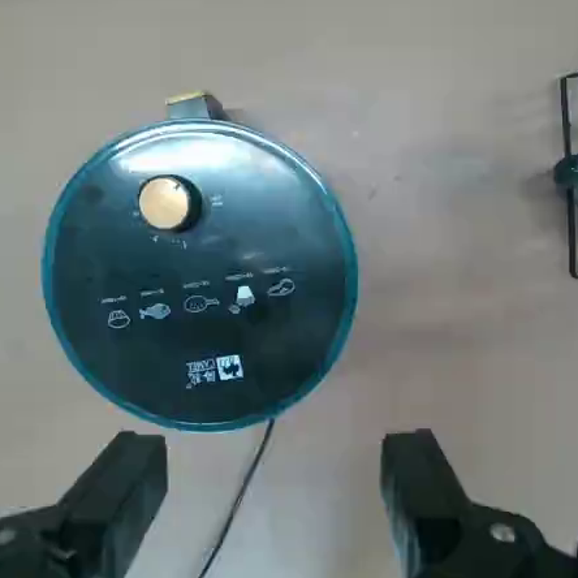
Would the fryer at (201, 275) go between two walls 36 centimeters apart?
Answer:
Yes.
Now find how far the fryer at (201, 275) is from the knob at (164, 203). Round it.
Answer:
~5 centimeters.
